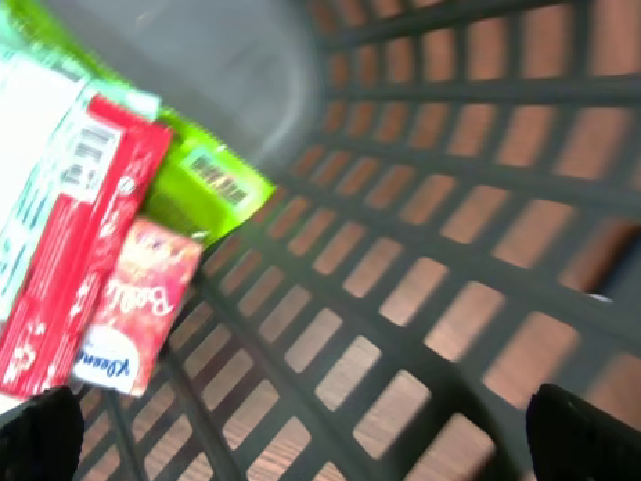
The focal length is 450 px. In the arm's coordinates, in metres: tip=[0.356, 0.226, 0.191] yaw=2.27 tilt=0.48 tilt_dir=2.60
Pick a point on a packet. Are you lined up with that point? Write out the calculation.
Packet: pixel (157, 265)
Where the gripper would land: (186, 254)
Gap right in the picture ≈ -0.012 m
Gap up in the picture ≈ -0.004 m
Picture right, in the arm's axes = (cos(yaw), sin(yaw)) = (cos(2.27), sin(2.27)) = (-0.644, 0.765)
Picture up, in the arm's axes = (-sin(yaw), cos(yaw)) = (-0.765, -0.644)
Move = gap right × picture right + gap up × picture up = -0.012 × (-0.644, 0.765) + (-0.004) × (-0.765, -0.644) = (0.011, -0.007) m
Target = tip + move = (0.356, 0.226) + (0.011, -0.007) = (0.367, 0.219) m
Distance to move = √(0.011² + (-0.007)²) = 0.013 m
Lined up (within 0.02 m)? 0.013 < 0.02, so yes
